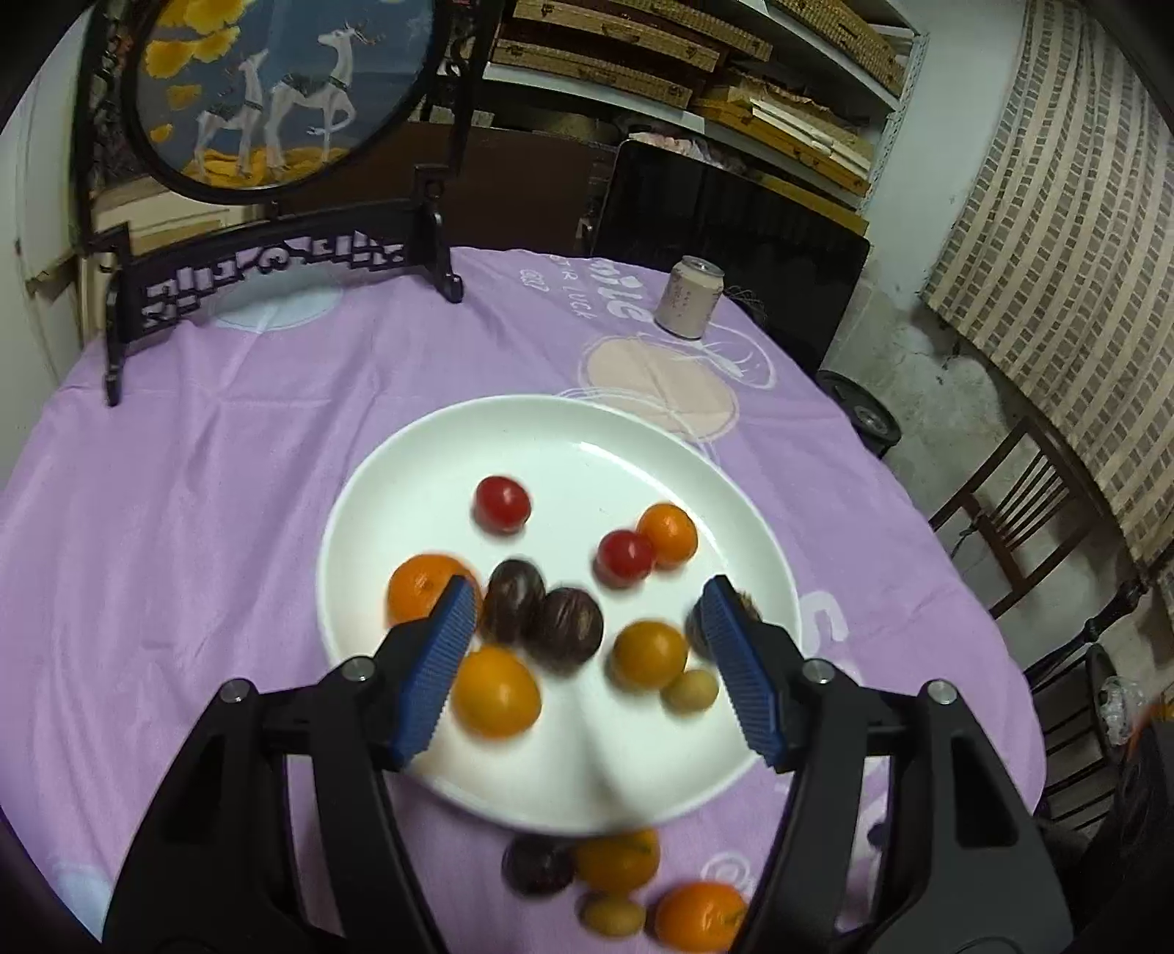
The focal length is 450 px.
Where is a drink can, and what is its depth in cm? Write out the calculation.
Position in the image: (695, 286)
Endpoints: (665, 287), (714, 307)
Span in the image = √((714 - 665)² + (307 - 287)²) = 53 px
Physical span ≈ 6.1 cm
Distance = focal length × physical span / span in the image = 450 × 6.1 / 53 = 51.8 cm
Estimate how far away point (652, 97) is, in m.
0.877
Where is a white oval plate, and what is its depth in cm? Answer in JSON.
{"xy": [605, 759], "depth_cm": 17.5}
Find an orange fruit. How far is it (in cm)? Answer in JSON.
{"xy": [495, 690], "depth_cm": 15.9}
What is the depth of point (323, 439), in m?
0.263
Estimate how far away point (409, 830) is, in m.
0.131
